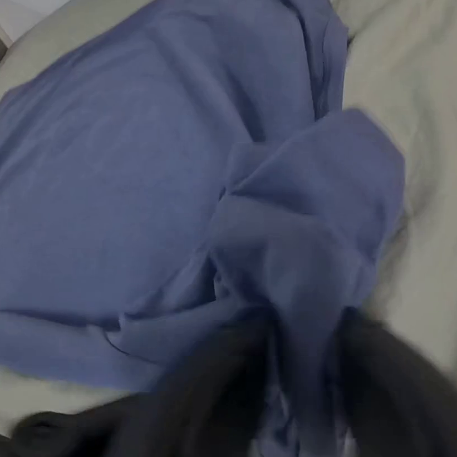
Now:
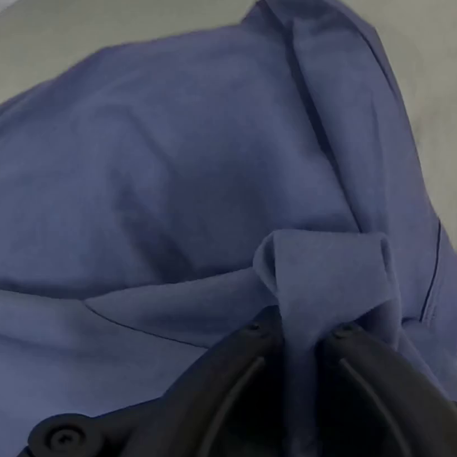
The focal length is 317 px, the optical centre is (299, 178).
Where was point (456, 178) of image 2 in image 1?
[354, 8]
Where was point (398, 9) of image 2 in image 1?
out of view
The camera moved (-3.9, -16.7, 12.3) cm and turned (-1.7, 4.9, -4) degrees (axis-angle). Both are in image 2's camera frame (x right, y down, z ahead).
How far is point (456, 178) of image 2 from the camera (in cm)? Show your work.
In image 1: (354, 8)
Lens distortion: too large to triangulate
Depth by eye: about 14.9 cm
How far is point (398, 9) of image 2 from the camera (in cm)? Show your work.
In image 1: out of view, so can't triangulate
Depth by eye: about 24.0 cm
